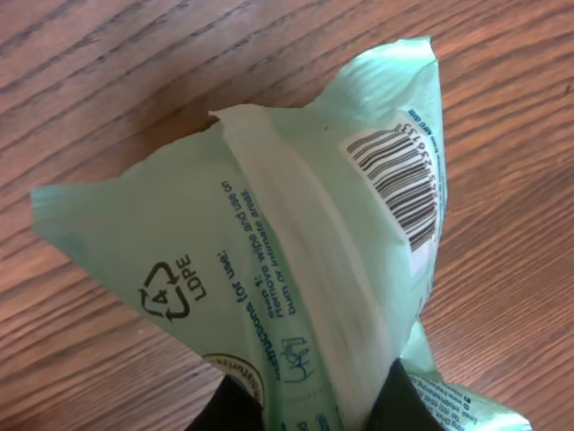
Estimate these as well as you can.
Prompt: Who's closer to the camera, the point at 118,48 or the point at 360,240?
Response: The point at 360,240.

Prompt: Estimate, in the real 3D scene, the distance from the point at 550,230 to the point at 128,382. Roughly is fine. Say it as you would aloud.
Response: Twenty centimetres.

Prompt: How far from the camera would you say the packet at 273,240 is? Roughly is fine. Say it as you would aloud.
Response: Seven centimetres.

